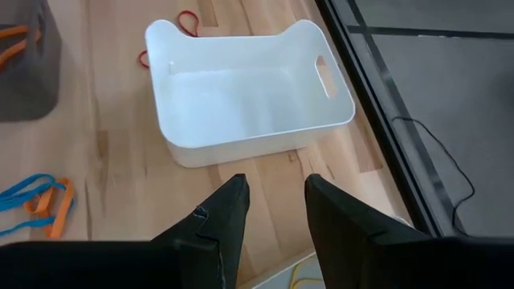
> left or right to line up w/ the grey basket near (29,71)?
left
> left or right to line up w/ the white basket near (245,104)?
left
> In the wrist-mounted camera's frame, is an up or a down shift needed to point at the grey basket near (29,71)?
up
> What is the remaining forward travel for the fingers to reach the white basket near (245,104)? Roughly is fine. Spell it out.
two hundred thirty-two millimetres
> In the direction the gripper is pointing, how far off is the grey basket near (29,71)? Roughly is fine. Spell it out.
one hundred twenty-seven millimetres
